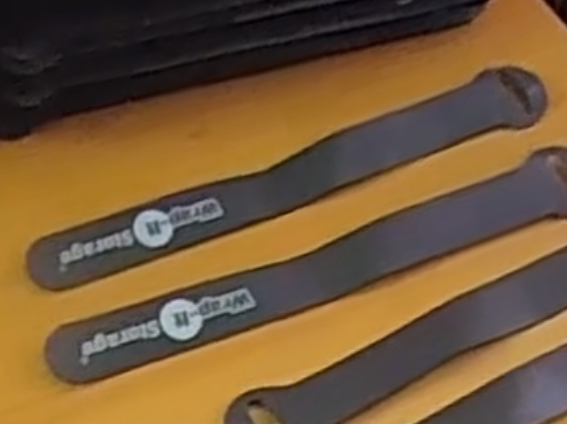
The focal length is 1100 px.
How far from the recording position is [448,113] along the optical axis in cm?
40.6

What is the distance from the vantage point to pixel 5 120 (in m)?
0.366

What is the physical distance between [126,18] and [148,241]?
0.270ft

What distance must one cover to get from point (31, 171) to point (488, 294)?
6.18 inches

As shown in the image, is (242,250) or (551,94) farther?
(551,94)

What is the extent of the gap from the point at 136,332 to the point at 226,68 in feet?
0.376

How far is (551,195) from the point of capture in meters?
0.386

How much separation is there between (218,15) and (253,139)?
4.6 centimetres

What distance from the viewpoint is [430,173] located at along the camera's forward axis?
388 mm

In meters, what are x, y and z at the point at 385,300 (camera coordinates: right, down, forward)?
(0.032, 0.028, 0.354)

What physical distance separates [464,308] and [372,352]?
3.5 centimetres

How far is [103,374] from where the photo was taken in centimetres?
32.8

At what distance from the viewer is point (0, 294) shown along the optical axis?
1.119 ft

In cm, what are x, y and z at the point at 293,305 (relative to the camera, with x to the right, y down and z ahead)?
(0.3, 3.0, 35.0)

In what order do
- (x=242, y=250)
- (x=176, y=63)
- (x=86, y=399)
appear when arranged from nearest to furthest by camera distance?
(x=86, y=399) → (x=242, y=250) → (x=176, y=63)

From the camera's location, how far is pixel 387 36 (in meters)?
0.415

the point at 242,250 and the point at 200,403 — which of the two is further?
the point at 242,250

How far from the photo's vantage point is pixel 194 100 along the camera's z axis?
40.1 centimetres

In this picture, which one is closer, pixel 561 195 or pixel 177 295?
pixel 177 295

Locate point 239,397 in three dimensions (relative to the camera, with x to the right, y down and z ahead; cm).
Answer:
(-1.3, 5.5, 32.8)

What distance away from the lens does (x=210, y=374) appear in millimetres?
332

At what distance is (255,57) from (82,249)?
0.103 m

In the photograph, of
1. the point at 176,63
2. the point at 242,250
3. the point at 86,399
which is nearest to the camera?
the point at 86,399
